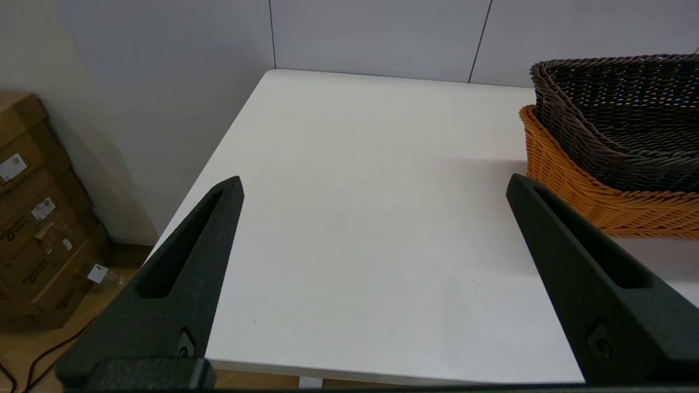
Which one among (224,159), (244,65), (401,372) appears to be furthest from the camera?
(244,65)

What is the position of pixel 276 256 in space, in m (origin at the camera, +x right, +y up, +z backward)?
(-0.080, -0.056, -0.358)

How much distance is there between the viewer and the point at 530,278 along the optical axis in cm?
35.7

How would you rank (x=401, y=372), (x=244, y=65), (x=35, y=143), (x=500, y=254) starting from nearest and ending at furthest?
(x=401, y=372)
(x=500, y=254)
(x=244, y=65)
(x=35, y=143)

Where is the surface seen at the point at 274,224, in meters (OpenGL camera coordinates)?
(-0.089, -0.026, -0.391)

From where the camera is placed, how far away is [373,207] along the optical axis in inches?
16.66

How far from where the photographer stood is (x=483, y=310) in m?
0.326

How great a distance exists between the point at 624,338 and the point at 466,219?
1.164ft

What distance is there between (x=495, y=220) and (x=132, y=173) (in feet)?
2.981

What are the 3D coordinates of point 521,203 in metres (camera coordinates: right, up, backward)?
(0.055, -0.001, -0.116)

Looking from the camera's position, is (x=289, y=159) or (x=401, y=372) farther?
(x=289, y=159)

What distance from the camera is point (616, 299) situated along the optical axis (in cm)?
7.3

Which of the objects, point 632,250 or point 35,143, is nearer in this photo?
point 632,250

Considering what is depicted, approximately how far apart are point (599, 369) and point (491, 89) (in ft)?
2.340

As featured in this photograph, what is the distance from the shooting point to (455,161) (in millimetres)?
508

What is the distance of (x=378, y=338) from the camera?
29.9cm

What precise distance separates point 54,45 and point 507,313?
36.69 inches

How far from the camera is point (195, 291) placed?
7.9cm

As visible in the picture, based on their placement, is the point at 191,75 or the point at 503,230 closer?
the point at 503,230

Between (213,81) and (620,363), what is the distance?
2.612ft

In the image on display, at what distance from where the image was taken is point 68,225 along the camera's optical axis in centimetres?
95.0

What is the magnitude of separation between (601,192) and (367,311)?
0.243m

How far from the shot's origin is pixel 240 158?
18.86 inches
